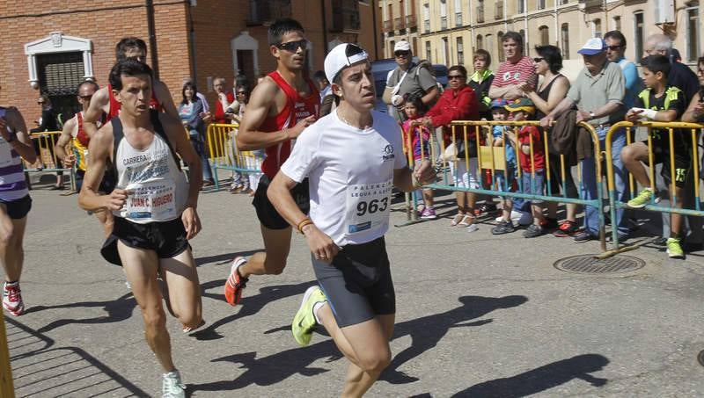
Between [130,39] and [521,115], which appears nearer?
[130,39]

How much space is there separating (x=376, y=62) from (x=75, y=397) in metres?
20.1

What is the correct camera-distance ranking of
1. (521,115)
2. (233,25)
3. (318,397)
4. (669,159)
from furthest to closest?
(233,25)
(521,115)
(669,159)
(318,397)

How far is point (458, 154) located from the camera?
9703mm

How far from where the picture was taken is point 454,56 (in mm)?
68125

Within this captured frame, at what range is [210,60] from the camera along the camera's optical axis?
22.7 m

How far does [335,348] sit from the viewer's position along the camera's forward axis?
5.83 meters

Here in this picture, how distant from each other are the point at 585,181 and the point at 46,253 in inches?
248

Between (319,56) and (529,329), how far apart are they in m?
25.6

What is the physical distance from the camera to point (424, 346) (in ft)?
18.7

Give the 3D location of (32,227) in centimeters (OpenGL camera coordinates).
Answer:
(-461, -42, -1216)

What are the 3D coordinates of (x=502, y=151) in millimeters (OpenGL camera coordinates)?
(1629, 513, -9109)

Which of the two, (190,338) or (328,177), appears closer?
(328,177)

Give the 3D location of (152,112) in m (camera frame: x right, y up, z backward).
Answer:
(-1.26, 0.55, -5.33)

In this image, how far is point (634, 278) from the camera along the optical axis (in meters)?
6.99

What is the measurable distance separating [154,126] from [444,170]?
5.34 metres

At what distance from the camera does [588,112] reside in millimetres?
8180

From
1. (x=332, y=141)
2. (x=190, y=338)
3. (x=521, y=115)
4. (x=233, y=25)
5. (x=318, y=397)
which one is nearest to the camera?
(x=332, y=141)

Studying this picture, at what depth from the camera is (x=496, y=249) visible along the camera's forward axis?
8.49 m

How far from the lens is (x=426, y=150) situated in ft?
33.9

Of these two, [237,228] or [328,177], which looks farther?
[237,228]

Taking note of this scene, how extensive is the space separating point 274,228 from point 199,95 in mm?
9486

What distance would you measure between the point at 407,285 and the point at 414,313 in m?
0.83
